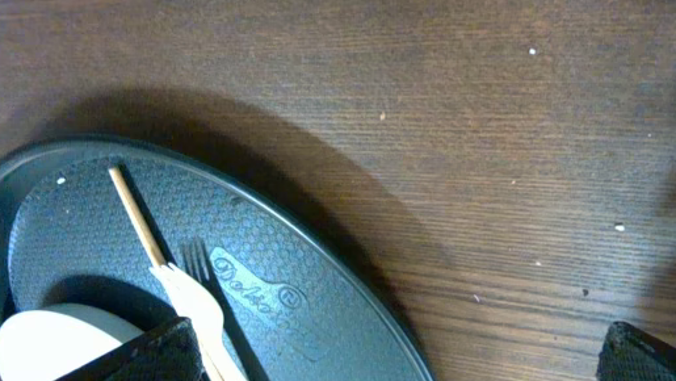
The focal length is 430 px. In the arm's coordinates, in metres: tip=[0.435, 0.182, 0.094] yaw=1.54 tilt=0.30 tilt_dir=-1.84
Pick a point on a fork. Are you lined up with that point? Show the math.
Fork: at (200, 306)
Spot straight below the gripper: (467, 187)
Gap right in the image: about -0.153 m
Gap up in the image: about -0.092 m
Image right, in the arm's axes = (cos(yaw), sin(yaw)) = (cos(1.54), sin(1.54)) = (0.031, 1.000)
Image up, in the arm's axes = (-sin(yaw), cos(yaw)) = (-1.000, 0.031)
Move = gap right * image right + gap up * image up = -0.153 * (0.031, 1.000) + (-0.092) * (-1.000, 0.031) = (0.087, -0.156) m
New position = tip + move = (0.435, 0.182) + (0.087, -0.156) = (0.522, 0.026) m
Length of the move = sqrt(0.087^2 + (-0.156)^2) = 0.179 m
Lined up (within 0.02 m)? 0.179 >= 0.02, so no
